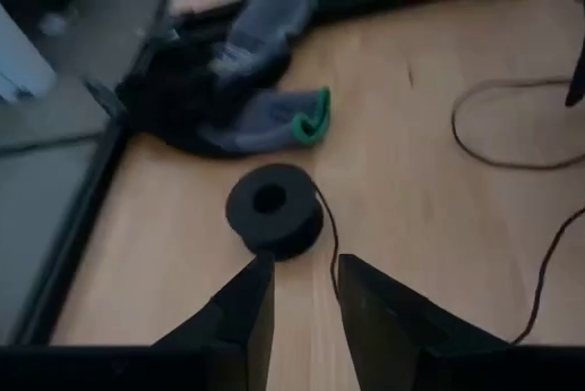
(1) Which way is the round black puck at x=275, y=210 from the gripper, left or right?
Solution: From what I can see, left.
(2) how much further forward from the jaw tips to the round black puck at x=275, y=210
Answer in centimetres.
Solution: Still 15cm.
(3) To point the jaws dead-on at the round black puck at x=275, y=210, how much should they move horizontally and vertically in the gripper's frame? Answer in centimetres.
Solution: It's 1cm left and 4cm down in the gripper's frame.
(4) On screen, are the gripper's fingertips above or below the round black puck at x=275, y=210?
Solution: The gripper's fingertips appear below the round black puck at x=275, y=210 in the picture.
